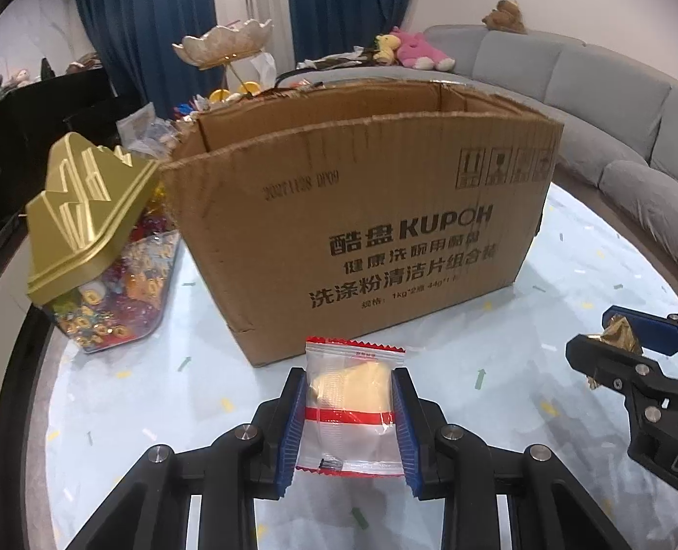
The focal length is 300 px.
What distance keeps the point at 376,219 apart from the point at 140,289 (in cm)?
21.3

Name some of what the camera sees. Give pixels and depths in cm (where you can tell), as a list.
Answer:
- gold lid [89,227]
- clear snack packet [351,398]
- gold foil [619,335]
- open cardboard box [376,223]: 14.9 cm

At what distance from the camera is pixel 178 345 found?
0.224 meters

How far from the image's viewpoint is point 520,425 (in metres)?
0.150

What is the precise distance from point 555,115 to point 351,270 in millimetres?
1134

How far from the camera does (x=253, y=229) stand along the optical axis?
0.130 m

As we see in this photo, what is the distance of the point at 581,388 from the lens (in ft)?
0.512

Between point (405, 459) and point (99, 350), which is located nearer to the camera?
point (405, 459)

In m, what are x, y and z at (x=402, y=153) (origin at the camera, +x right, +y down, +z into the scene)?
(0.028, -0.056, 0.126)

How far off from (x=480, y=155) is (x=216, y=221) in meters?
0.134

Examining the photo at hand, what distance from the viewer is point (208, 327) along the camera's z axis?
0.235 m

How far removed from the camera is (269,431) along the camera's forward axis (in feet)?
0.245

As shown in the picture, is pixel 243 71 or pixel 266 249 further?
pixel 243 71

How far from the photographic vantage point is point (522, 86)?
1.272 metres

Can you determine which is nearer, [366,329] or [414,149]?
[414,149]

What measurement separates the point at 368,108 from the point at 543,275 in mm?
227

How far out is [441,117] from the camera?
0.118 m

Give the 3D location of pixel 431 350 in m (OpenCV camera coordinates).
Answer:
(0.066, 0.052, 0.200)
